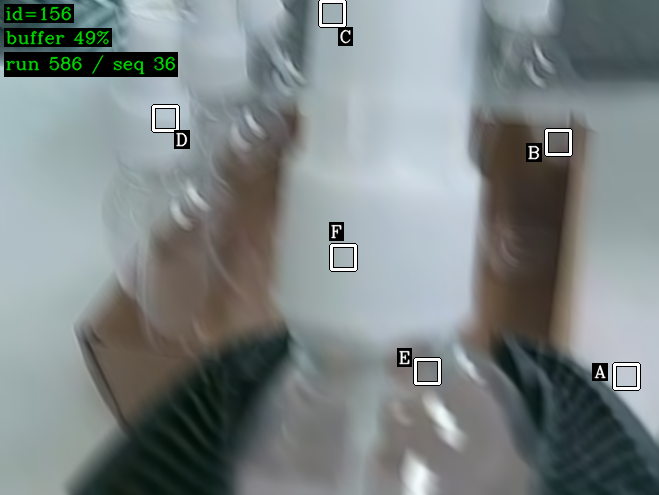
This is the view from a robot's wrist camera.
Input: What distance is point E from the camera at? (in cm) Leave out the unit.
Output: 10.8
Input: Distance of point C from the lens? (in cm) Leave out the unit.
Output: 9.6
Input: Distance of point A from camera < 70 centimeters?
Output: yes
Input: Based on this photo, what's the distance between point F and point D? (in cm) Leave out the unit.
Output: 13.3
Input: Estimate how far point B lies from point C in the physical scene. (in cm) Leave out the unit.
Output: 22.8
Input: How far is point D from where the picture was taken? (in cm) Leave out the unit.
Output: 21.9
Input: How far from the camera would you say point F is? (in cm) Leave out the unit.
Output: 10.0
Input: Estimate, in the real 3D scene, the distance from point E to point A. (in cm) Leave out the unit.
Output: 20.0
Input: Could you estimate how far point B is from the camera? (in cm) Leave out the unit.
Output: 30.5
